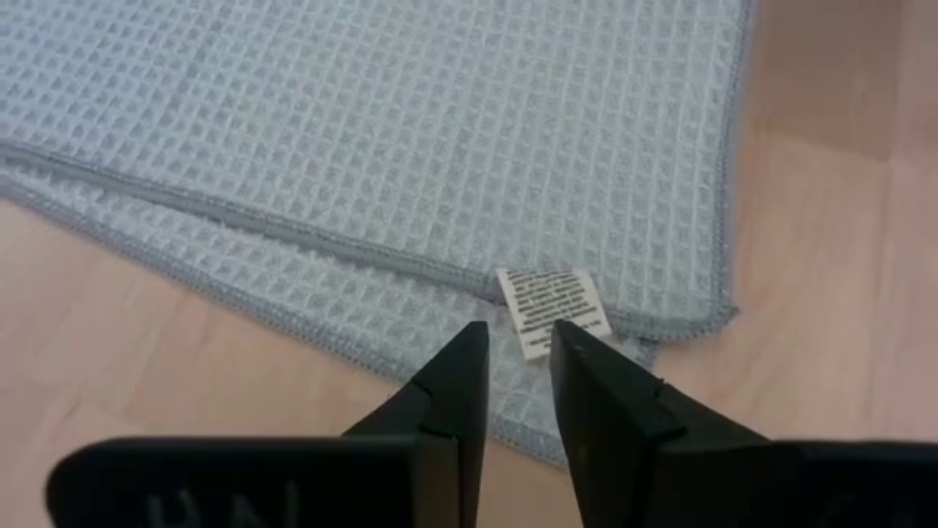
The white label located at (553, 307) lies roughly 4.3 cm from the fingertips.
